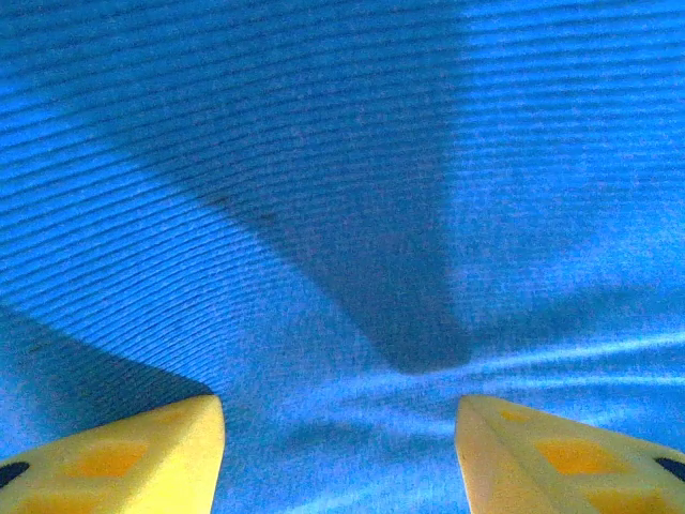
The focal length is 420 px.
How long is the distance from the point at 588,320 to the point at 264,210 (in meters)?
0.071

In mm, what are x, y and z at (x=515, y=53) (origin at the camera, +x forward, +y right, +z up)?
(57, 25, 28)

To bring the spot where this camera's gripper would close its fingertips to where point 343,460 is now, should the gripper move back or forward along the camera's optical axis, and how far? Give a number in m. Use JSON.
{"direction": "forward", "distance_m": 0.023}

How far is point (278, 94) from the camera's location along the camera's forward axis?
58 mm

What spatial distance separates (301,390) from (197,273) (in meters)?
0.040

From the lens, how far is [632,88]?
61mm

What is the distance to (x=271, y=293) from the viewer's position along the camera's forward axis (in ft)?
0.261

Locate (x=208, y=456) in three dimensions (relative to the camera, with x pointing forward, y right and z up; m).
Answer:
(0.084, -0.026, -0.040)

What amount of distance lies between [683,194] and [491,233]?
0.033m

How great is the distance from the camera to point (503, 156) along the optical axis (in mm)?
66

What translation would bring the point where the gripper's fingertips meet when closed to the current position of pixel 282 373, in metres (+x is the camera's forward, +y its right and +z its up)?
(0.000, -0.013, 0.010)

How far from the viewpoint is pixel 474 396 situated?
0.282 ft

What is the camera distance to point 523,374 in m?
0.099

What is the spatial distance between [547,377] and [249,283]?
75mm

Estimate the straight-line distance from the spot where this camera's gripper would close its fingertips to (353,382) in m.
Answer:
0.008

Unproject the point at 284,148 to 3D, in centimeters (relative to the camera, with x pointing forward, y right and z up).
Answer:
(6.3, -0.8, 1.6)

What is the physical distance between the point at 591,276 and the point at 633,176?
0.021 metres

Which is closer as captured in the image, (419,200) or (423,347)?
(419,200)

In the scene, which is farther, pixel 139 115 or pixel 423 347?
pixel 423 347

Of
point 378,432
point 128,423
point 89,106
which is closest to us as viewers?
point 89,106

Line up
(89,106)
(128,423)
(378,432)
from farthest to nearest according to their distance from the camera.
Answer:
(378,432) → (128,423) → (89,106)

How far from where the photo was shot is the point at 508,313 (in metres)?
0.087

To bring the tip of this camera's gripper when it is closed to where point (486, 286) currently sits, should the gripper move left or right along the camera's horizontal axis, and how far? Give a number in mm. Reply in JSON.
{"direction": "right", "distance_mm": 29}

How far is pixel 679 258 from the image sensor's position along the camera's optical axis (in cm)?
8.0

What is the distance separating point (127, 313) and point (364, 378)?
5.2 centimetres

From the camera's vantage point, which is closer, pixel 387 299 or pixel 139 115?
pixel 139 115

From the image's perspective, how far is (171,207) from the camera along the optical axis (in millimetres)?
64
